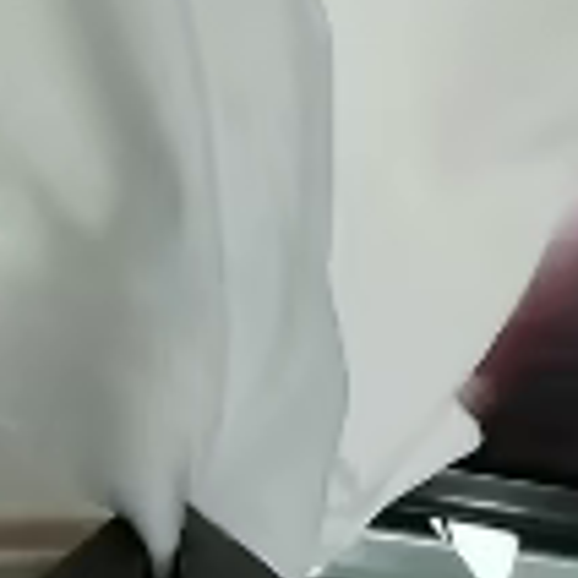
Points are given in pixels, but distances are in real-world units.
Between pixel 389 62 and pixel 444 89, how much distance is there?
16mm

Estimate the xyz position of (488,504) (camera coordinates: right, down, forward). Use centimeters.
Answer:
(6.1, 6.6, 38.9)

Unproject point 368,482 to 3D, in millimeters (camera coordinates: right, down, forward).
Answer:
(23, 56, 360)

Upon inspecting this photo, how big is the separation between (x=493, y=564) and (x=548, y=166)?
0.13m

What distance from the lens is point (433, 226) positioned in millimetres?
346

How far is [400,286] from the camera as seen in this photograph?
1.146 feet

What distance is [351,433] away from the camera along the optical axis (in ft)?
1.16

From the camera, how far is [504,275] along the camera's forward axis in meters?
0.35

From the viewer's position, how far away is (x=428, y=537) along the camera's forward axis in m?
0.39

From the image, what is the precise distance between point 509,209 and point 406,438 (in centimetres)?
7.0

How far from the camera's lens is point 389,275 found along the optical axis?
34.8cm

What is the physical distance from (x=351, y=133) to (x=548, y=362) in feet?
0.30

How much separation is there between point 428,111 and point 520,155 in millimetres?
28

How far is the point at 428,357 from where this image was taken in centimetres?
35.4

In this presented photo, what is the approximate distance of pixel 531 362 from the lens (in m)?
0.37

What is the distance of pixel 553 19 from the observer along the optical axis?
33.4cm

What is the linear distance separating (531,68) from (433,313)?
0.07m

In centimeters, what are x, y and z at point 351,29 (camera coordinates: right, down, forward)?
(1.6, -6.6, 33.0)
